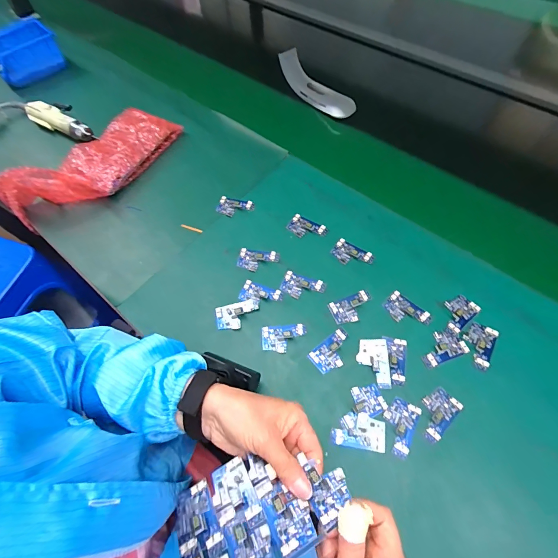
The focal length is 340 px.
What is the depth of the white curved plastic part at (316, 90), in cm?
66.5
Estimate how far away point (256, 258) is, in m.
0.491
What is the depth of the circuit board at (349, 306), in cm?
45.0
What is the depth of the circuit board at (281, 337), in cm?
43.6
